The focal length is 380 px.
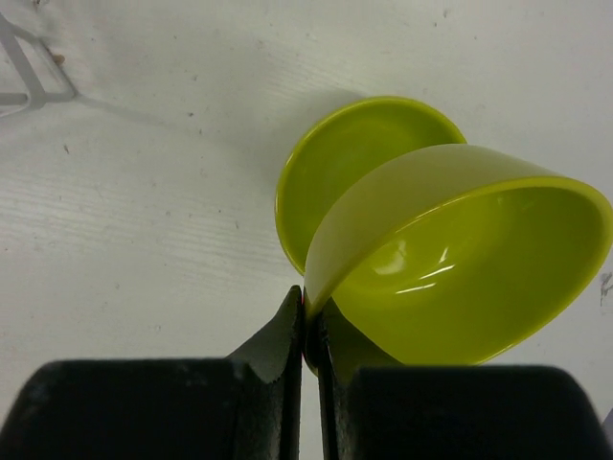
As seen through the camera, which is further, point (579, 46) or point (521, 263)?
point (579, 46)

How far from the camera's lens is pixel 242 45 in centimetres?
21.0

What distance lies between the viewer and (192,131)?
0.22m

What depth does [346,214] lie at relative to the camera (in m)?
0.12

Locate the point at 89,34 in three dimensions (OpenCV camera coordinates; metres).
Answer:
(-0.118, -0.105, 0.195)

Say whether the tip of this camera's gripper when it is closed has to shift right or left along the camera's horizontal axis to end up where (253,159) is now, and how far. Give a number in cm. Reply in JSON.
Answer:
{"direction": "left", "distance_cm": 3.6}

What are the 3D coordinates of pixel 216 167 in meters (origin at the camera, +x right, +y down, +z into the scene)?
(-0.060, -0.042, 0.231)

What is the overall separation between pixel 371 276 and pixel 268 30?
0.15 m

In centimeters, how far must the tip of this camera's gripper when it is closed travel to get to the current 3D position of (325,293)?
4.0

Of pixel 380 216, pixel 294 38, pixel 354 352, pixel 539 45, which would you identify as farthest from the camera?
pixel 539 45

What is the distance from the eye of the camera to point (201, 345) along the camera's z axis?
275 mm

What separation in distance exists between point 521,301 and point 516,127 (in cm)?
15.0

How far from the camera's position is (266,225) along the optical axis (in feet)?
0.82

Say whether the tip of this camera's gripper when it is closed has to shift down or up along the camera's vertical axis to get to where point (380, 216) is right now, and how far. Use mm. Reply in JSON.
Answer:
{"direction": "up", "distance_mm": 24}

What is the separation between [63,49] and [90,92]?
0.02 metres

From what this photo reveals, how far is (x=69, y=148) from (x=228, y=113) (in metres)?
0.09

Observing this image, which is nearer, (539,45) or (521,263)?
(521,263)

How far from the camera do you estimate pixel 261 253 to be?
257 millimetres

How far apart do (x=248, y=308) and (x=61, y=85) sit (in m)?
0.17

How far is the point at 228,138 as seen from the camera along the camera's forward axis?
0.23 meters

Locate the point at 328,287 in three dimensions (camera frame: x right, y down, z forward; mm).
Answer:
(4, 15, 108)

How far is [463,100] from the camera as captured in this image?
24.3 cm

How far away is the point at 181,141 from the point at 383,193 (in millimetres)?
153

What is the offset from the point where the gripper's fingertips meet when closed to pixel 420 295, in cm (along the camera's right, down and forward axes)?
(5.1, 1.0, 2.9)

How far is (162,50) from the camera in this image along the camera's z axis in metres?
0.20

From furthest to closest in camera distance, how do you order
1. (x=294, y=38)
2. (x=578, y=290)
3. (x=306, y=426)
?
(x=306, y=426) → (x=294, y=38) → (x=578, y=290)

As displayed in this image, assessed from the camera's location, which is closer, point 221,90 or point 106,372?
point 106,372
